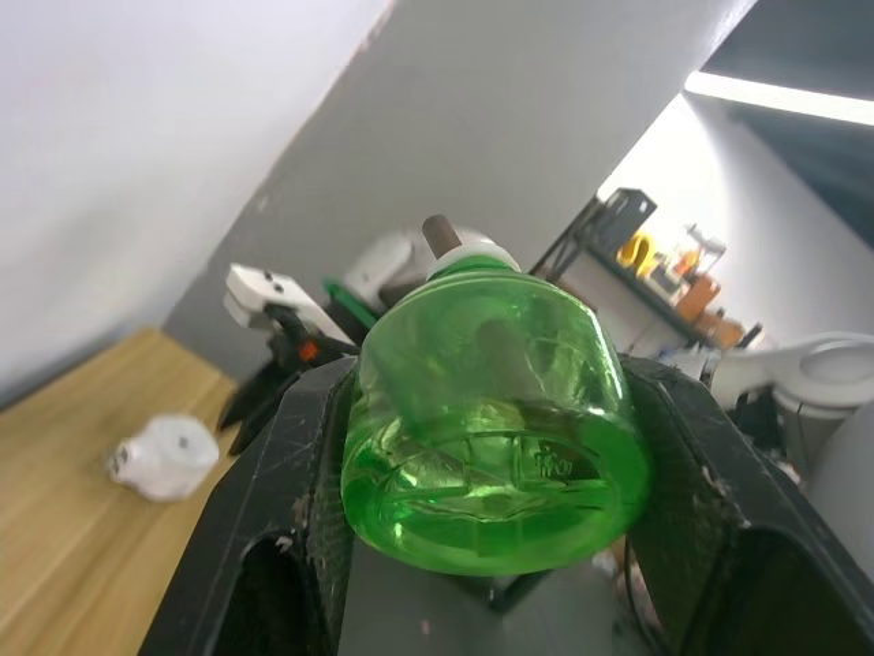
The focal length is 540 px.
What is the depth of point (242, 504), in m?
0.062
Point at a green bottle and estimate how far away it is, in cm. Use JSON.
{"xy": [496, 461], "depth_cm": 7.2}
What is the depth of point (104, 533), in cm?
34.8
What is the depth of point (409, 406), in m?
0.072
